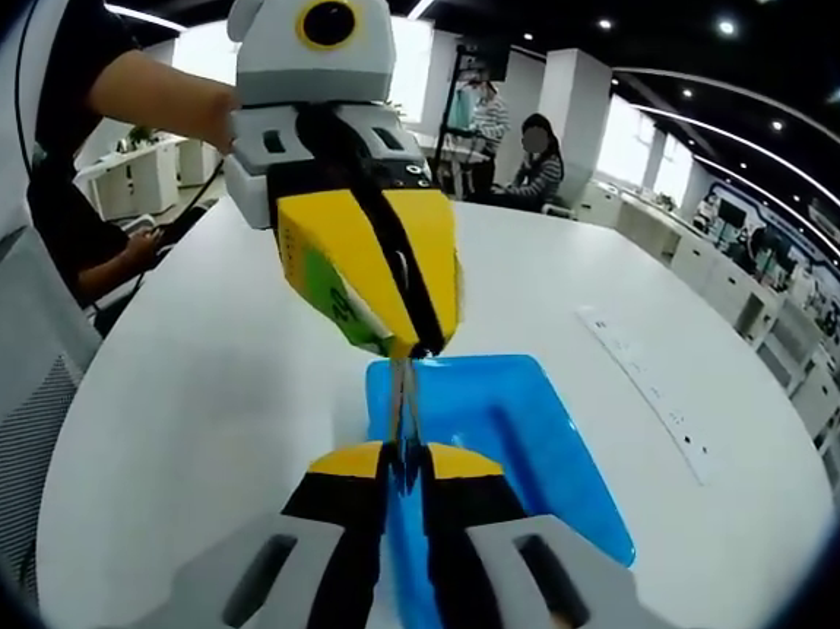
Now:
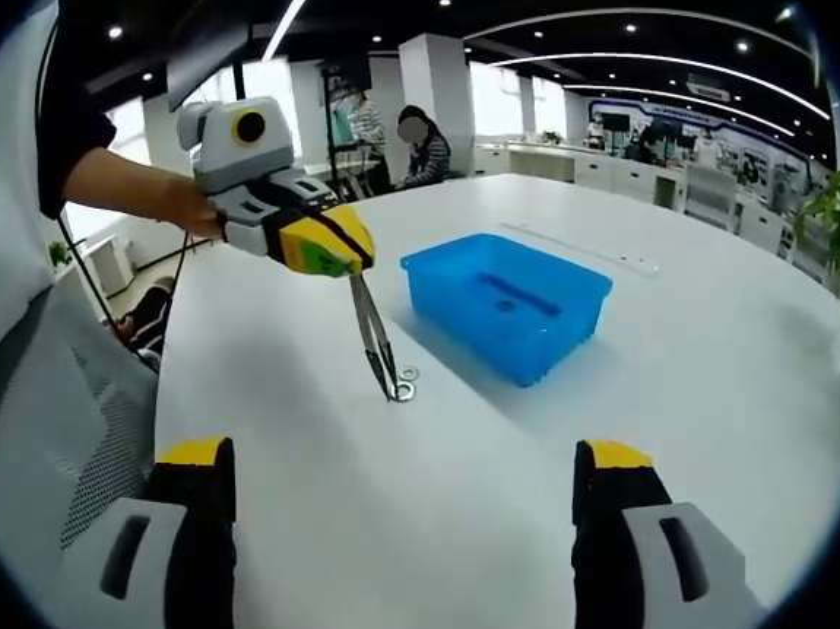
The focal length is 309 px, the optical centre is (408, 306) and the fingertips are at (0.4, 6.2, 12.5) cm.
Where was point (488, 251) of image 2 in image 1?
[520, 383]
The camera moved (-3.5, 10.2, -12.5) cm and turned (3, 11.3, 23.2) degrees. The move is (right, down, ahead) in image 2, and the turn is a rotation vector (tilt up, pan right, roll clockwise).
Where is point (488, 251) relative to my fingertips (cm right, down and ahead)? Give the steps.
Same point in image 1: (520, 383)
Lens distortion: small
Without the rotation = (520, 383) rotated by (-3, -11.3, -23.2) degrees = (480, 359)
Disparity in y = 359 − 251 = 108 px
Pixels from centre = 359 − 306 = 53 px
Depth = (focal length × move down − pixels from centre × move ahead) / disparity = (309 × 10.2 − 53 × (-12.5)) / 108 = (3151.8 − (-662.5)) / 108 = 3814.3 / 108 = 35.3 cm
Right of the camera ≈ 9.6 cm
Down from the camera ≈ -6.5 cm
From the fingertips = (right, down, depth) − fingertips = (9.6, -6.5, 35.3) − (0.4, 6.2, 12.5) = (9.2, -12.7, 22.8) cm
Between the fingers? no
